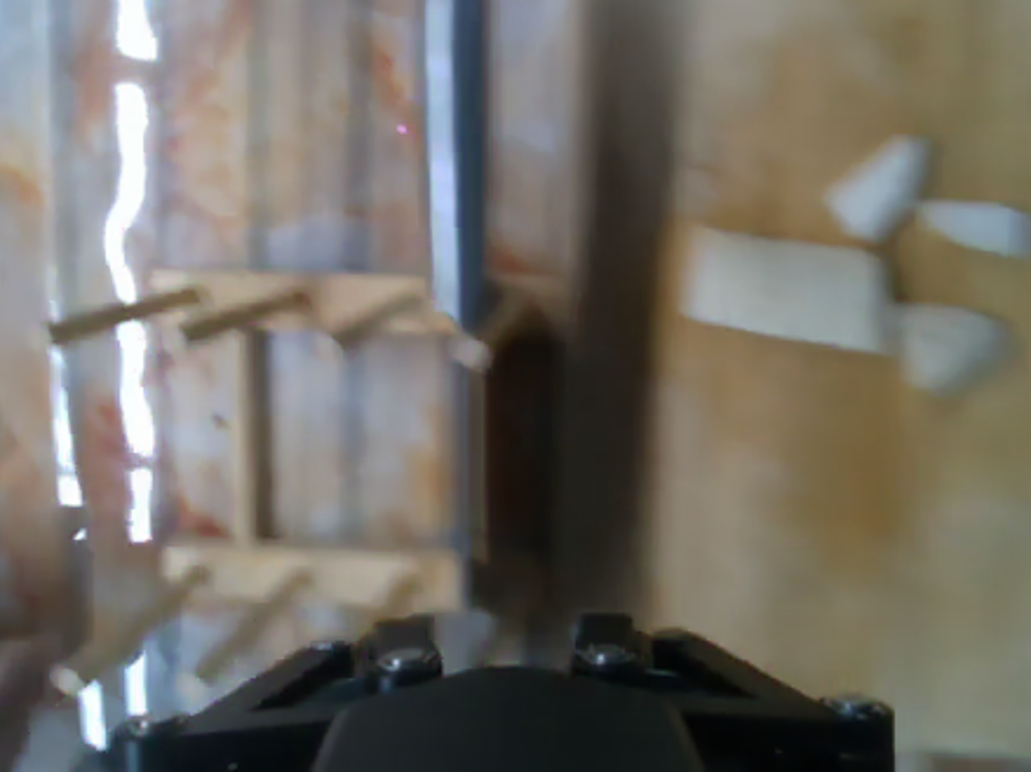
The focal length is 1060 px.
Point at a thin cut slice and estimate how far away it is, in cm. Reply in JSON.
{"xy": [787, 289], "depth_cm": 35.3}
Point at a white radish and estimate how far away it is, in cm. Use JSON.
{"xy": [872, 198], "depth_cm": 35.4}
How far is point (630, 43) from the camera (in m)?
0.36
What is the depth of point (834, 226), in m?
0.36
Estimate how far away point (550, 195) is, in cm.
39.3
